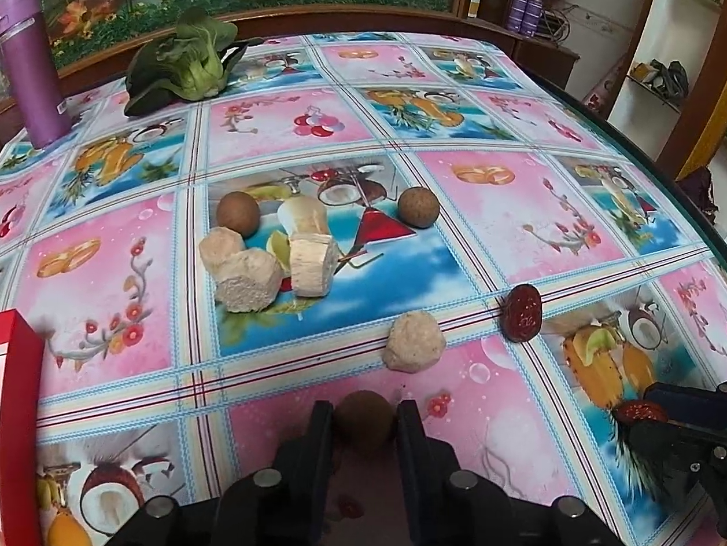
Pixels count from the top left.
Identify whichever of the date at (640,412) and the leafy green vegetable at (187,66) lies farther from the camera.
leafy green vegetable
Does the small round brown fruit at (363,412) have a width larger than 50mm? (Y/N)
N.
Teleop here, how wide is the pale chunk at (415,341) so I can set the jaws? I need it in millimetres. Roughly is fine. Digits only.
23
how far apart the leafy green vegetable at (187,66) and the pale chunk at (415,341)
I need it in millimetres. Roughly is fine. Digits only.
328
